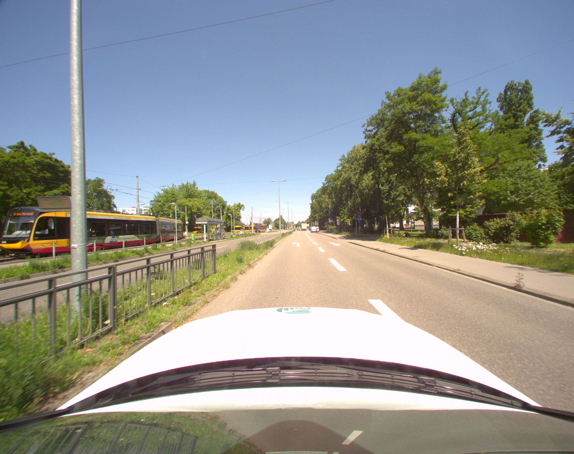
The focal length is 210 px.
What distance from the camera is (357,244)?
1866 cm

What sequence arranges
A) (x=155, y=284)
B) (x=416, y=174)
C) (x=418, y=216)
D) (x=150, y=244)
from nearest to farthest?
(x=155, y=284)
(x=416, y=174)
(x=150, y=244)
(x=418, y=216)

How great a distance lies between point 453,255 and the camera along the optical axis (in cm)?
1015

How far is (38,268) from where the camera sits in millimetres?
8863

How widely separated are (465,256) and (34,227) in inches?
1075

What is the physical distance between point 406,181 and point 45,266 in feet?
104

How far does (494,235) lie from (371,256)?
9393 millimetres

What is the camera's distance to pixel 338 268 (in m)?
7.88

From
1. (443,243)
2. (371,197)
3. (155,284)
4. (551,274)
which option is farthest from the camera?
(371,197)

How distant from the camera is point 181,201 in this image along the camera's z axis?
7803 centimetres

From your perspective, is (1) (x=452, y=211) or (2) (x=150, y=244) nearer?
(1) (x=452, y=211)

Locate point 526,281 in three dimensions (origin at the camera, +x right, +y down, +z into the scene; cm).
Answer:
(595, 138, 543)

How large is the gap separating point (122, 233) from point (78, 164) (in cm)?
2249

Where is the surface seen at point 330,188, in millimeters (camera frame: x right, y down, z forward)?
(10146, -9385, 54457)

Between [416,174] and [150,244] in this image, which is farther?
[150,244]

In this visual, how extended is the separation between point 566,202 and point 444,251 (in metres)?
11.5

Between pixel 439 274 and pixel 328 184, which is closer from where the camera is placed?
pixel 439 274

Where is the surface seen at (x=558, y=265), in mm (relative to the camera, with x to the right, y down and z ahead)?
(8161, 1187, 6558)

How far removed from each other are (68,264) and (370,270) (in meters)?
13.4

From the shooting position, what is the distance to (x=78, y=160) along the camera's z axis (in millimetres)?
3158

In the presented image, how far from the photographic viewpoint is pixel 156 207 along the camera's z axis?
78849 mm

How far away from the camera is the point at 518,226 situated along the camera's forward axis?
12226 millimetres

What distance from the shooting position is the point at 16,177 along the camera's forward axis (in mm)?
29113
